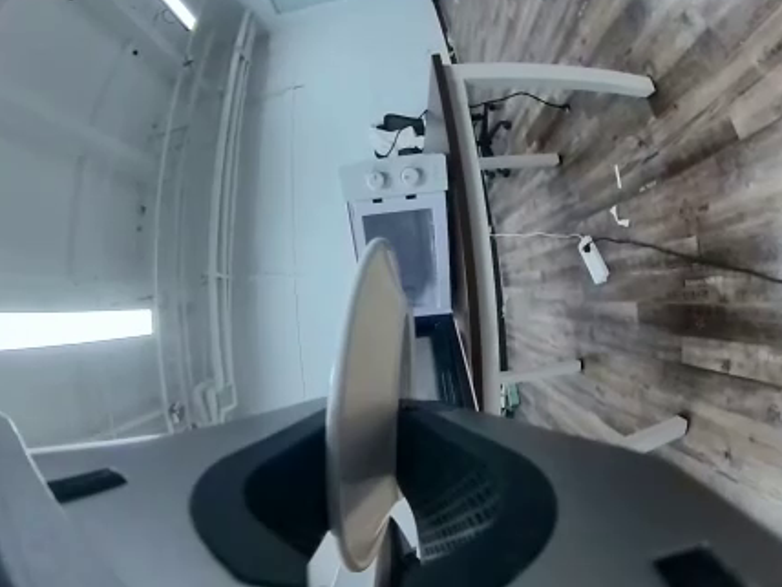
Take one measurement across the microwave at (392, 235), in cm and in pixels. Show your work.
Physical size ~ 23.6 cm
Opposite edges: (351, 237), (446, 234)
Size in the image = sqrt((446 - 351)**2 + (237 - 234)**2) = 95 px
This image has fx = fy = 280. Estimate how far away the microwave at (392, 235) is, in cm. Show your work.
Distance from the camera = focal length * physical size / size in the image = 280 * 23.6 / 95 = 69.6 cm
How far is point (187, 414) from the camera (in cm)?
226.8
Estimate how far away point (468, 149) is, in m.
0.619
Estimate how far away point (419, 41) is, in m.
2.957
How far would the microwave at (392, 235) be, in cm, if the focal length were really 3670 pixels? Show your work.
Distance from the camera = focal length * physical size / size in the image = 3670 * 23.6 / 95 = 911.7 cm
